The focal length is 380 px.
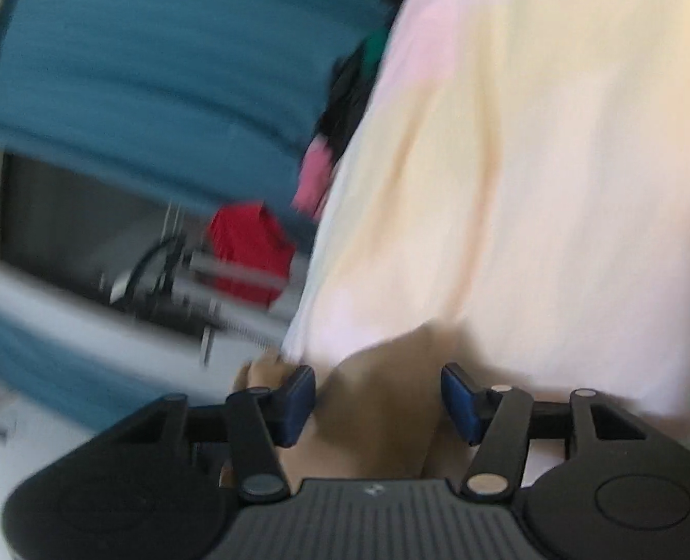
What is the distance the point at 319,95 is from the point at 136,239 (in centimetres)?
124.4

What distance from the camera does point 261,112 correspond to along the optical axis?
4.319 feet

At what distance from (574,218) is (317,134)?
1.269m

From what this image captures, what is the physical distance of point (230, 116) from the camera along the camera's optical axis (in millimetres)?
1317

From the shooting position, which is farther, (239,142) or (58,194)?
(58,194)

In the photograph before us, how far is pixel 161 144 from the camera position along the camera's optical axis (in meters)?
1.335

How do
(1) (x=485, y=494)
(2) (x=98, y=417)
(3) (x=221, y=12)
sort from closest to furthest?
(1) (x=485, y=494)
(3) (x=221, y=12)
(2) (x=98, y=417)

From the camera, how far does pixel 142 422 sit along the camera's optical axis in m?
0.077

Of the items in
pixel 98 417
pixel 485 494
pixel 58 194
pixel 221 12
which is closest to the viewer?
pixel 485 494

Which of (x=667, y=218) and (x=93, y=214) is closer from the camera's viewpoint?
(x=667, y=218)

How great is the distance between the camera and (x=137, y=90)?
1.234 metres

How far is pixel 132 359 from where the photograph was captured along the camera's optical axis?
2.055 meters

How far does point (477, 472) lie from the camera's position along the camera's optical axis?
0.193 feet

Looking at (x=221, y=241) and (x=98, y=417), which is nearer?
(x=221, y=241)

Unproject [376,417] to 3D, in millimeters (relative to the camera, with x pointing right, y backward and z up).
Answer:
(12, -141, -53)

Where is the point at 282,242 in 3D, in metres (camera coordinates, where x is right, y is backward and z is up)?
(-0.197, -1.192, 0.118)

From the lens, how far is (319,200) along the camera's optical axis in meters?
1.245

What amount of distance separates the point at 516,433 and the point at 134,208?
2.082m

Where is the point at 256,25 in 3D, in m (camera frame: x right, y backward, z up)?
(-0.350, -1.171, 0.945)

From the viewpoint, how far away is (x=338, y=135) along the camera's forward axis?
1116 millimetres

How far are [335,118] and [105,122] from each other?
0.998m

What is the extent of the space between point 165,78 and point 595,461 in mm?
1625

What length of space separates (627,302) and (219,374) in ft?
7.295
